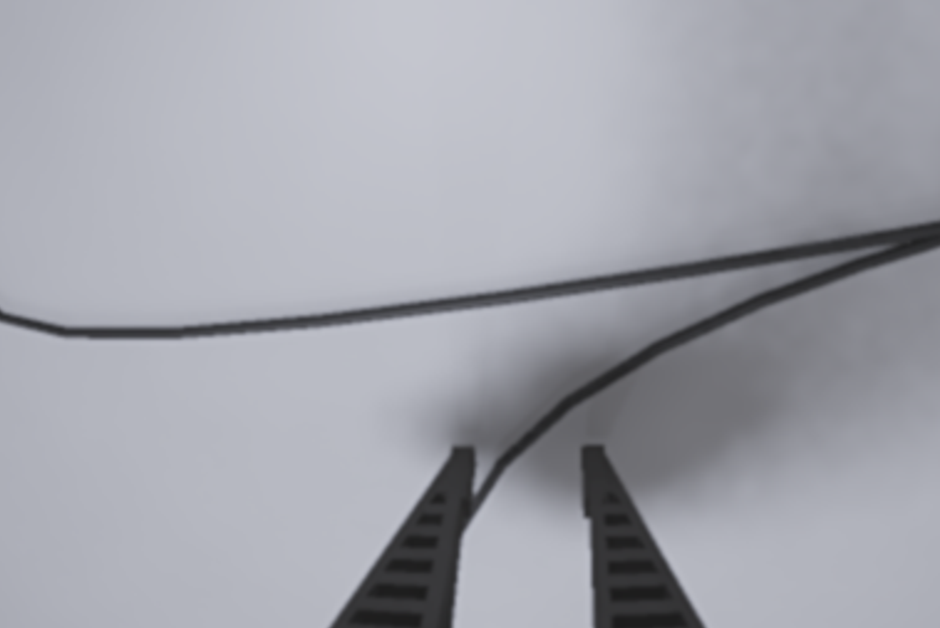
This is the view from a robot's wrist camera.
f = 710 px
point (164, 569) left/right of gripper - Left.
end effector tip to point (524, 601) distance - 7.3 centimetres.
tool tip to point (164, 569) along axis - 0.9 centimetres.
